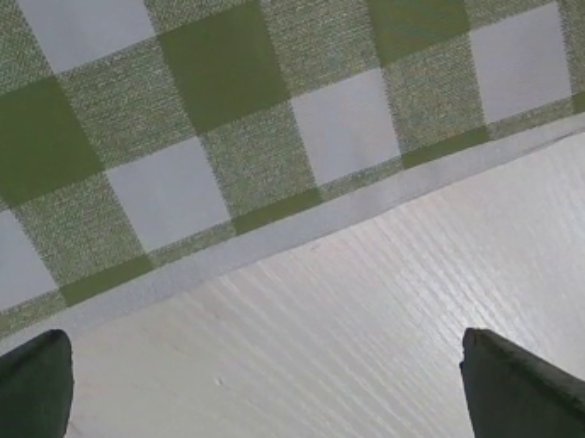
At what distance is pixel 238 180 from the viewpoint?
0.559ft

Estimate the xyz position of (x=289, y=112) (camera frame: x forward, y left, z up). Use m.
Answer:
(0.166, 0.001, 0.026)

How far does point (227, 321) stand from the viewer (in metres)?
0.19

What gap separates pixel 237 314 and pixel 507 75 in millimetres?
99

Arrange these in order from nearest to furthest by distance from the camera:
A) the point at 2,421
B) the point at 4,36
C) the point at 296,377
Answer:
the point at 2,421
the point at 4,36
the point at 296,377

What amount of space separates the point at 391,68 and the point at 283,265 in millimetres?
60

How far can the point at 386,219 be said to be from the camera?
0.19 meters

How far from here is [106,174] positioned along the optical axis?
16.0 centimetres

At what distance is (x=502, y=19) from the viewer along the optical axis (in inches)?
6.73

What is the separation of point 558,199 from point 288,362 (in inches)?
3.82

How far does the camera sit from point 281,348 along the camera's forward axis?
0.20m

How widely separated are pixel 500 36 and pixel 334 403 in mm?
124

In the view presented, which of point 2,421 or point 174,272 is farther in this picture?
point 174,272

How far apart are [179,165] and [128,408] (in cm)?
8.0

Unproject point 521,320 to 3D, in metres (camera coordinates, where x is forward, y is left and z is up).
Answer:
(0.226, -0.078, -0.035)

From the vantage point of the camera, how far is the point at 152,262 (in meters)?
0.17

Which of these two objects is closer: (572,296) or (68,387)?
(68,387)

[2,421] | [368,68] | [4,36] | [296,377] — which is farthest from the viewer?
[296,377]

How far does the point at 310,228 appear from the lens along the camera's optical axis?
0.18 m

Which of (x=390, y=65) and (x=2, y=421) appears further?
(x=390, y=65)

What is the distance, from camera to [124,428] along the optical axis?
198mm

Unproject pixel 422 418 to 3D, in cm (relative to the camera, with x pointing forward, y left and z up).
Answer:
(23.5, -4.7, -7.2)

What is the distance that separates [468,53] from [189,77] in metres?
0.07
